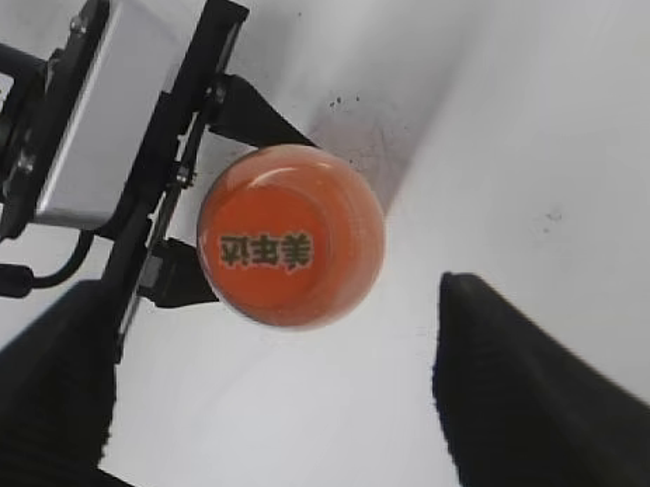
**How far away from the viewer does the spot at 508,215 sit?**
The camera is separated from the spot at 508,215 by 407 mm.

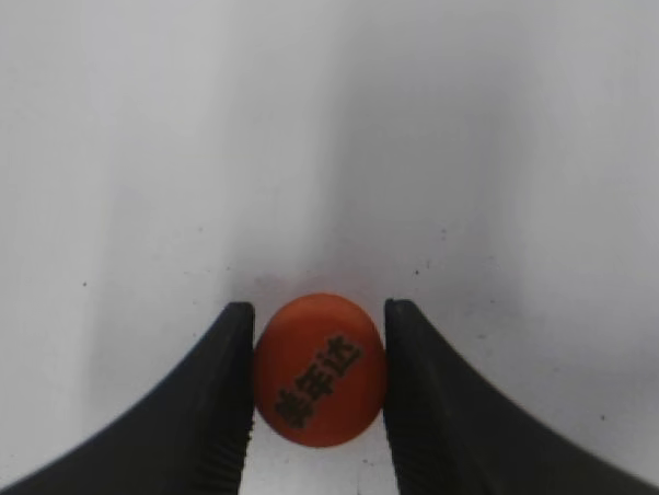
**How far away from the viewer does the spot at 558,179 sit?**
The camera is separated from the spot at 558,179 by 141 mm.

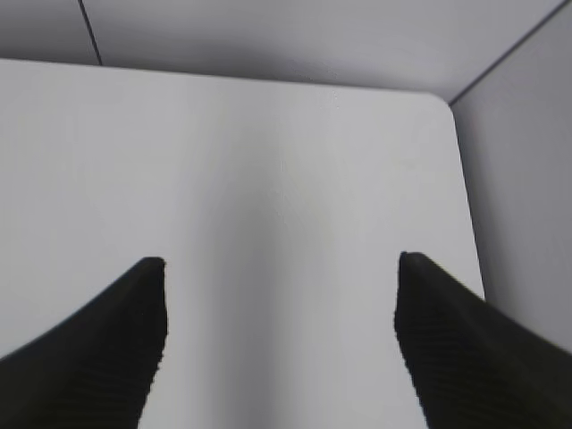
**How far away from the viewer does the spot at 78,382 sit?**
The camera is separated from the spot at 78,382 by 71 mm.

